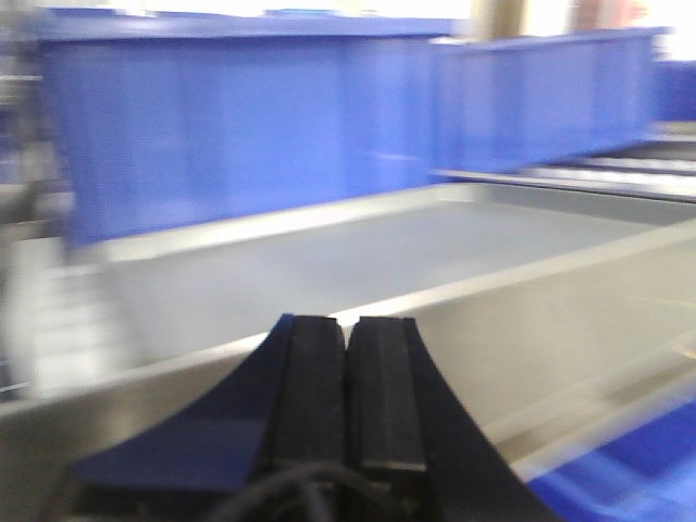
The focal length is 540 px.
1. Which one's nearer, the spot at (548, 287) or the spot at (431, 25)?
the spot at (548, 287)
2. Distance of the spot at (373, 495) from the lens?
0.069 m
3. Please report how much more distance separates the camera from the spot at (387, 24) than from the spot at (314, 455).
0.401 m
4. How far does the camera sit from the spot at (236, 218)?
0.446 m
